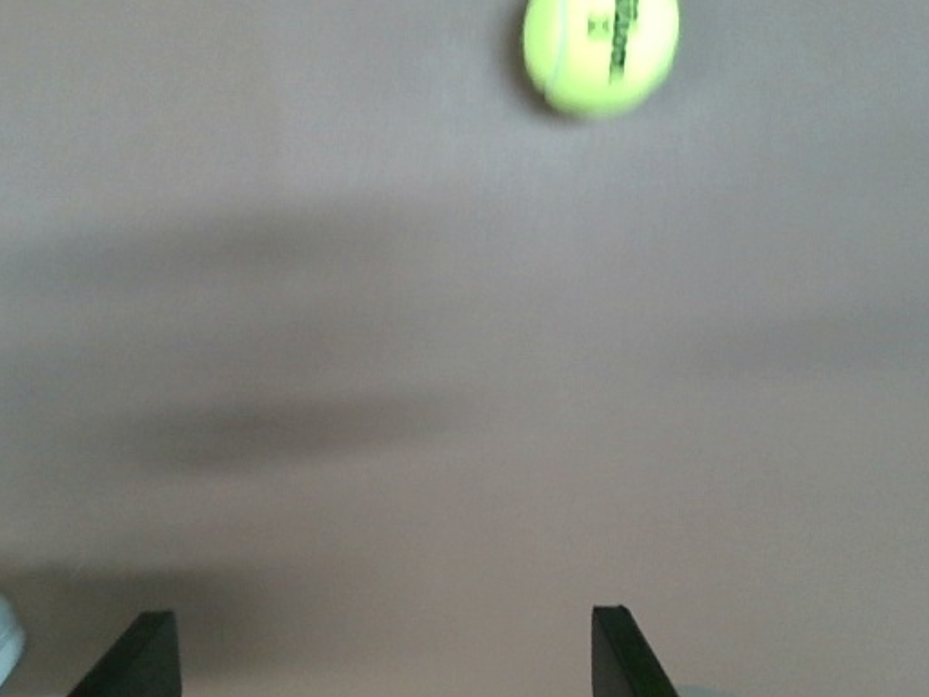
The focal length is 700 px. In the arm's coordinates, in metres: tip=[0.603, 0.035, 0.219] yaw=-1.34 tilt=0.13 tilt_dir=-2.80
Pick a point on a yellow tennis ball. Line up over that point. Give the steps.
Yellow tennis ball: at (599, 35)
Spot straight below the gripper: (402, 371)
Gap right in the image ~ 0.086 m
Gap up in the image ~ 0.159 m
Image right, in the arm's axes = (cos(yaw), sin(yaw)) = (cos(-1.34), sin(-1.34)) = (0.229, -0.973)
Image up, in the arm's axes = (-sin(yaw), cos(yaw)) = (0.973, 0.229)
Move = gap right * image right + gap up * image up = 0.086 * (0.229, -0.973) + 0.159 * (0.973, 0.229) = (0.174, -0.047) m
New position = tip + move = (0.603, 0.035) + (0.174, -0.047) = (0.777, -0.012) m
Distance to move = sqrt(0.174**2 + (-0.047)**2) = 0.180 m
Already lined up (within 0.02 m)? 0.180 >= 0.02, so no
